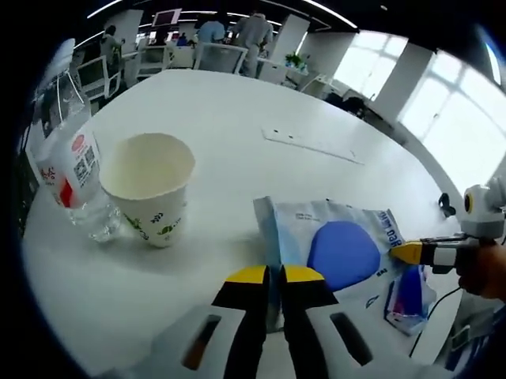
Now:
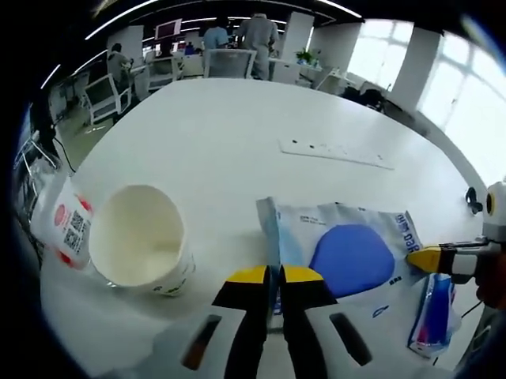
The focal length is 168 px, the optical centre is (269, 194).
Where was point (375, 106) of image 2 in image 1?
[355, 113]
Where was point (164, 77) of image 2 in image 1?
[154, 66]
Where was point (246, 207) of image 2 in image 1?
[232, 176]
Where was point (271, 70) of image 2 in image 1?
[259, 70]
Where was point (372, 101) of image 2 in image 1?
[354, 108]
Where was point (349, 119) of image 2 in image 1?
[328, 120]
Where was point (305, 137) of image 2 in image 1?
[286, 129]
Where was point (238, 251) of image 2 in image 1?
[224, 210]
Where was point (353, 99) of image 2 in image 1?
[336, 104]
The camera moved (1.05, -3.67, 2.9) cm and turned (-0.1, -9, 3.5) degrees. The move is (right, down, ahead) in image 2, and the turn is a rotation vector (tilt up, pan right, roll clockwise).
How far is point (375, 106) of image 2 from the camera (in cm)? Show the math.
Same point in image 1: (355, 113)
Lens distortion: too large to triangulate
Estimated depth ≈ 185.0 cm
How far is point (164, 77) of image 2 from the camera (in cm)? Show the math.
Same point in image 1: (154, 66)
Lens distortion: too large to triangulate
Estimated depth ≈ 149.8 cm
